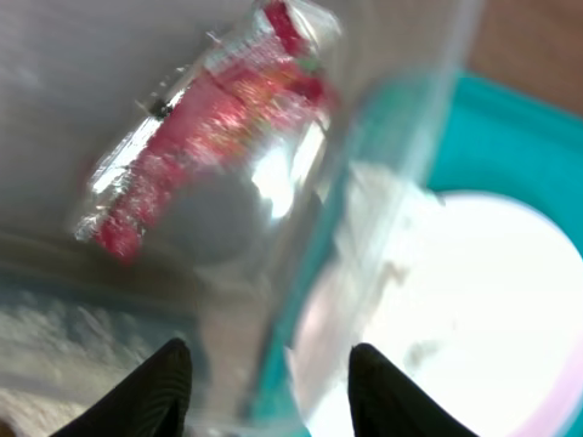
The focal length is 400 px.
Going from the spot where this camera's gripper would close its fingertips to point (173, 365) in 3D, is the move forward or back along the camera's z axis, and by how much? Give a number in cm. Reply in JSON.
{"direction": "back", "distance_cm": 1.8}

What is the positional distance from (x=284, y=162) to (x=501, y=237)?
135 millimetres

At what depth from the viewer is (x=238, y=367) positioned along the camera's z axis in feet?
0.780

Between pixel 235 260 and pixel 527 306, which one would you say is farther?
pixel 527 306

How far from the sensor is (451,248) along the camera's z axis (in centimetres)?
23.8

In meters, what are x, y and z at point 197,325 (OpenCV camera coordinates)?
(-0.055, 0.063, 0.227)

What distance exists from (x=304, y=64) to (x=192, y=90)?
56mm

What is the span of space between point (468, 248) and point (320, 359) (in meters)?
0.110

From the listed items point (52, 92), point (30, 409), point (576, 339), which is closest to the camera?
point (52, 92)

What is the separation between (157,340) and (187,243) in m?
0.061

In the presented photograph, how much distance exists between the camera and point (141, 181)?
187 mm

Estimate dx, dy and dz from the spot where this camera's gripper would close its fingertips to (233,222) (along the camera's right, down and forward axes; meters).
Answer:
(-0.026, -0.032, 0.121)

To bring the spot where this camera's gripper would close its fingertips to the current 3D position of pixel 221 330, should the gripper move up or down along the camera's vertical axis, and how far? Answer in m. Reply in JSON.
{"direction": "down", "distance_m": 0.032}

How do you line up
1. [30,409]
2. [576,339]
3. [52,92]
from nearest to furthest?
[52,92] < [30,409] < [576,339]

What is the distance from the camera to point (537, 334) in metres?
0.257

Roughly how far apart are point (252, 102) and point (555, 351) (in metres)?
0.241

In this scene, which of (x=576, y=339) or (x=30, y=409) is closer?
(x=30, y=409)

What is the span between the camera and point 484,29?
0.231 m

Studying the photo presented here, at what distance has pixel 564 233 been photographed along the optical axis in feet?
0.848

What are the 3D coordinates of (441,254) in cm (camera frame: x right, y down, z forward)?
(8.9, 2.1, 23.8)

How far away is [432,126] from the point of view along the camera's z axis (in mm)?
231

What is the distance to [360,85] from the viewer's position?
0.218m

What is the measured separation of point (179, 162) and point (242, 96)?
0.143 feet

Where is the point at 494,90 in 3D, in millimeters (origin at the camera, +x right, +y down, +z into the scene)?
(110, -70, 219)

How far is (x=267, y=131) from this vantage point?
0.205 meters

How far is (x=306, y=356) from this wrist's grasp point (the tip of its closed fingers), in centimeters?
13.8

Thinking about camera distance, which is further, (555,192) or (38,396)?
(555,192)
